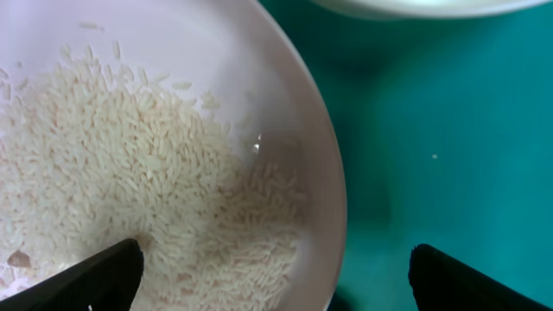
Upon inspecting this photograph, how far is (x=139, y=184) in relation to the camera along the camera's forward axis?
0.107 m

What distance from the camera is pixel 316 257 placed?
11.2cm

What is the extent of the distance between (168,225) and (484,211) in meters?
0.124

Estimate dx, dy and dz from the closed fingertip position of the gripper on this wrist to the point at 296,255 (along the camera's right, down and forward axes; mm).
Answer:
(9, 6, 18)

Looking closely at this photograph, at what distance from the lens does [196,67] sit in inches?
4.05

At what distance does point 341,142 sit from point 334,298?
69mm

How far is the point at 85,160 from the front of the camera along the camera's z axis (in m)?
0.106

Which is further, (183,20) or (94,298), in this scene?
(183,20)

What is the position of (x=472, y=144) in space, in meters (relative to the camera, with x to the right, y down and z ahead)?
(0.073, -0.004, 0.105)

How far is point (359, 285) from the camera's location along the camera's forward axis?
119 millimetres

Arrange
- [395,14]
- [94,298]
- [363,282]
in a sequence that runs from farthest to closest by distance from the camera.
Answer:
[363,282] > [395,14] > [94,298]

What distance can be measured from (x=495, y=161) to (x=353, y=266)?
0.224 ft

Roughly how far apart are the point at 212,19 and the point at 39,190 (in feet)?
0.311

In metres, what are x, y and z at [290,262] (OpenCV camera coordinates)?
(0.005, 0.043, 0.114)

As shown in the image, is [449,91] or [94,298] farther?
[449,91]

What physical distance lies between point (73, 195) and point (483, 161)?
15.9 cm

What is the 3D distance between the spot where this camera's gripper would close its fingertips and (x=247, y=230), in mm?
20

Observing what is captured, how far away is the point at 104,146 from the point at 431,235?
133 millimetres

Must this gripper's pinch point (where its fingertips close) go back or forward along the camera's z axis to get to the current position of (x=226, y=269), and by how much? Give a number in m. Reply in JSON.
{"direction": "forward", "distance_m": 0.018}

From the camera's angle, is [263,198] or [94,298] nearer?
[94,298]

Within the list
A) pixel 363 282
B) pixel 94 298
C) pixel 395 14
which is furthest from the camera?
pixel 363 282

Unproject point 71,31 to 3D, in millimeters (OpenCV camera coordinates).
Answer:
(-76, -46, 102)

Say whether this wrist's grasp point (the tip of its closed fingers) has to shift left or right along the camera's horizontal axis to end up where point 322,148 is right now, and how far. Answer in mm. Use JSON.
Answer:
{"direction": "right", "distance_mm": 18}

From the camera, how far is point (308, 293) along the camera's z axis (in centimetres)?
11.4

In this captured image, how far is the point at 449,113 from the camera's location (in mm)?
103

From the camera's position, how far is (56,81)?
0.342 feet

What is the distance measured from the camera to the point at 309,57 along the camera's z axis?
103 mm
